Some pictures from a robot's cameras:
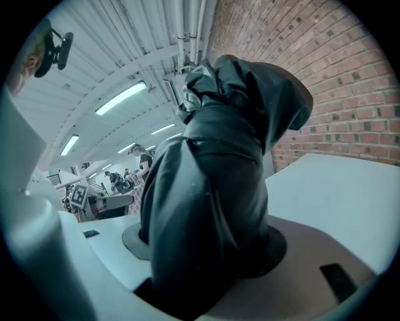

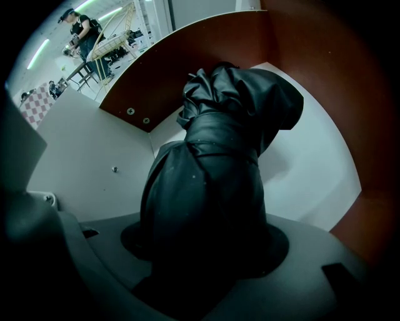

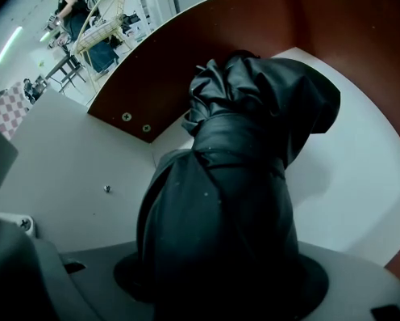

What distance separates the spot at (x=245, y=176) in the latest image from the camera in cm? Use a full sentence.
The spot at (x=245, y=176) in the latest image sits 8.7 centimetres from the camera.
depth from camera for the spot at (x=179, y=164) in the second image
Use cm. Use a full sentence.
The z-distance from the camera to the spot at (x=179, y=164) in the second image is 8.7 centimetres.
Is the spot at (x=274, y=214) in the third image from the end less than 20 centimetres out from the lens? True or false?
false
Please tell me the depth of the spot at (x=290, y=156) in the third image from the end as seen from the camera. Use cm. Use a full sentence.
The spot at (x=290, y=156) in the third image from the end lies at roughly 64.4 centimetres from the camera.
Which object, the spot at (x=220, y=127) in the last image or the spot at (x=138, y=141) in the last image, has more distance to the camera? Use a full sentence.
Of the spot at (x=220, y=127) in the last image and the spot at (x=138, y=141) in the last image, the one sitting further away is the spot at (x=138, y=141) in the last image.
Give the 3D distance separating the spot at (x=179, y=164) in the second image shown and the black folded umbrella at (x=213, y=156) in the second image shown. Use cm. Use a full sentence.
A string stretched from the spot at (x=179, y=164) in the second image shown to the black folded umbrella at (x=213, y=156) in the second image shown would measure 3.4 centimetres.
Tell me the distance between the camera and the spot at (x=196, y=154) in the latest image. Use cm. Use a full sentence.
The distance from the camera to the spot at (x=196, y=154) in the latest image is 10.5 centimetres.
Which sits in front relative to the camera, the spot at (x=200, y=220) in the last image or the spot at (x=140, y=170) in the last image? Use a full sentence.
Looking at the spot at (x=200, y=220) in the last image and the spot at (x=140, y=170) in the last image, what sits nearer the lens is the spot at (x=200, y=220) in the last image.
